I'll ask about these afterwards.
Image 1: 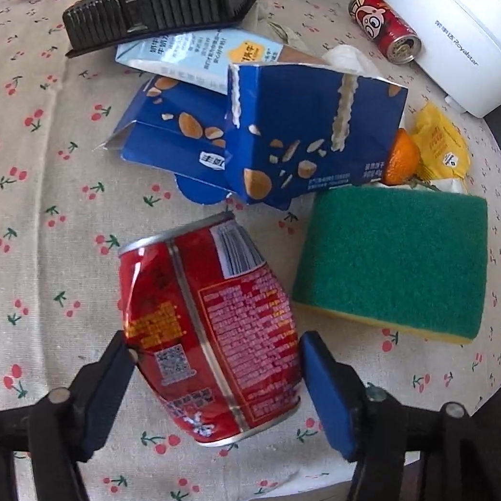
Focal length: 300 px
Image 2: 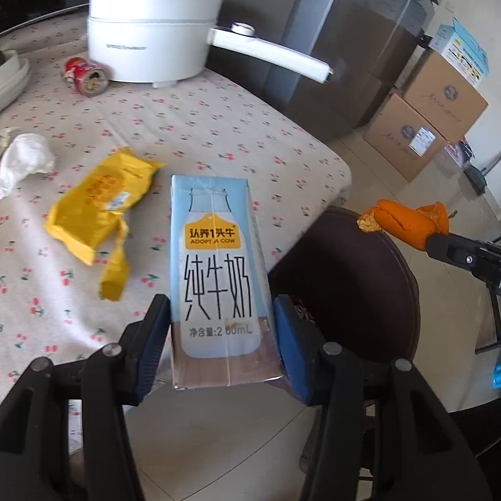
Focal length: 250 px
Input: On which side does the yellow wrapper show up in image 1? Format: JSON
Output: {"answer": "right"}
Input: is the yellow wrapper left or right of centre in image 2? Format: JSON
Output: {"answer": "left"}
